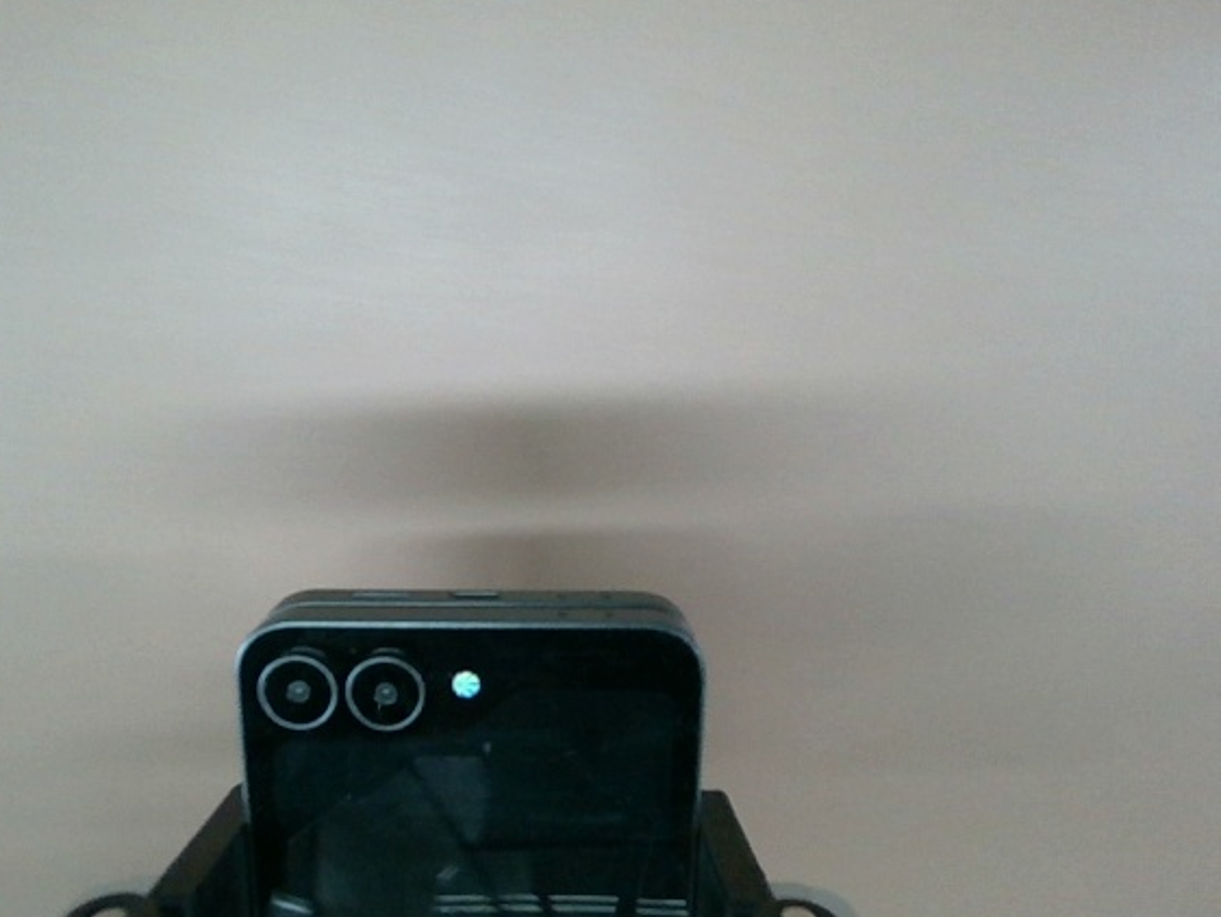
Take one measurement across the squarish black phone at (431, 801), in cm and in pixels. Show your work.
Real span ≈ 7.1 cm
Edge pixels: (246, 801), (696, 801)
Apparent span = 696 - 246 = 450 px
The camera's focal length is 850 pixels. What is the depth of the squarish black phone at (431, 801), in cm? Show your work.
Distance from the camera = focal length × real span / apparent span = 850 × 7.1 / 450 = 13.4 cm
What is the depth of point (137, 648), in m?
0.260
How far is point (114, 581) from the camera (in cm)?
25.5
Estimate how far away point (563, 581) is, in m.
0.261
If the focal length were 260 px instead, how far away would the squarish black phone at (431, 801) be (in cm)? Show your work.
Distance from the camera = focal length × real span / apparent span = 260 × 7.1 / 450 = 4.1 cm
